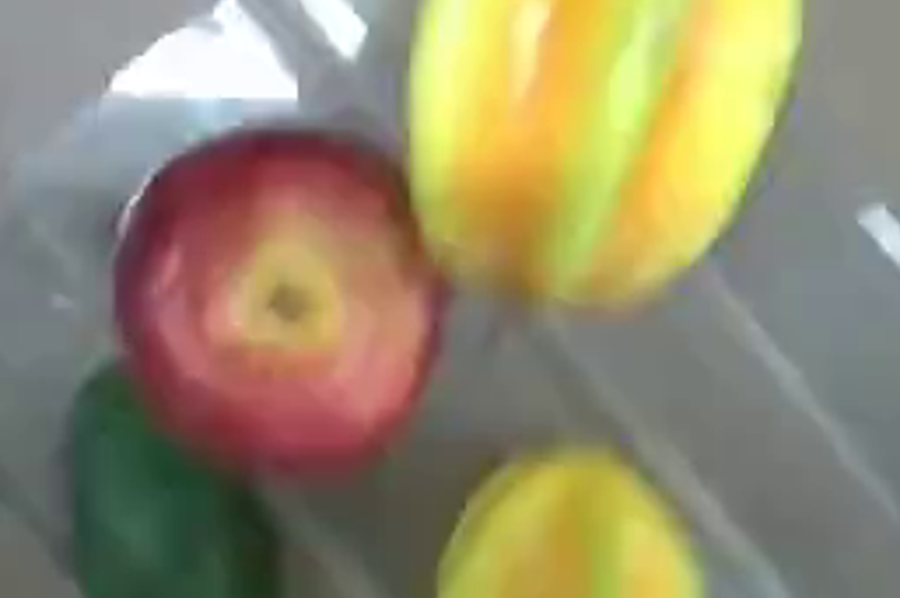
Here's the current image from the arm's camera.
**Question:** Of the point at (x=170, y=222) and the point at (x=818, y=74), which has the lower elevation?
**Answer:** point at (x=818, y=74)

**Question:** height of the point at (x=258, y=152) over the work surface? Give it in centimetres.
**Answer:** 15.1

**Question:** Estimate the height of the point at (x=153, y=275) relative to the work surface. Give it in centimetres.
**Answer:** 15.6

